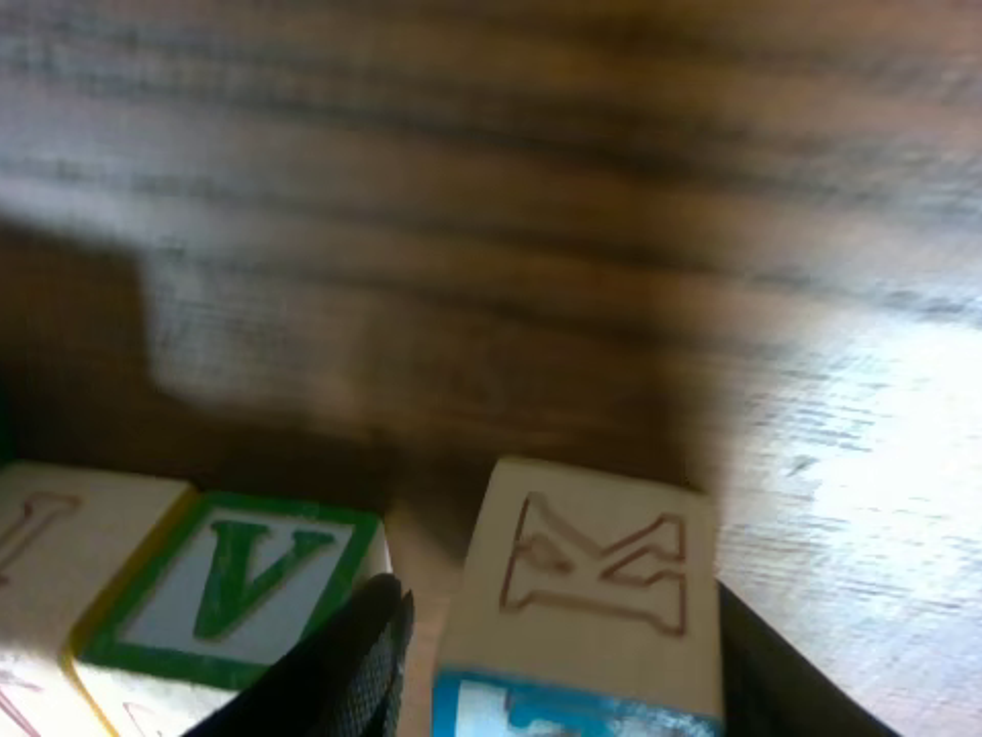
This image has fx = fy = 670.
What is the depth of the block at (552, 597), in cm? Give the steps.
Physical size ≈ 2.9 cm
Edges: (457, 597), (715, 597)
Apparent size = 715 − 457 = 258 px
Distance from the camera = focal length × physical size ÷ apparent size = 670 × 2.9 ÷ 258 = 7.5 cm
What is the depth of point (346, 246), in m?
0.077
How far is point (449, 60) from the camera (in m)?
0.064
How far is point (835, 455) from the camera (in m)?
0.083
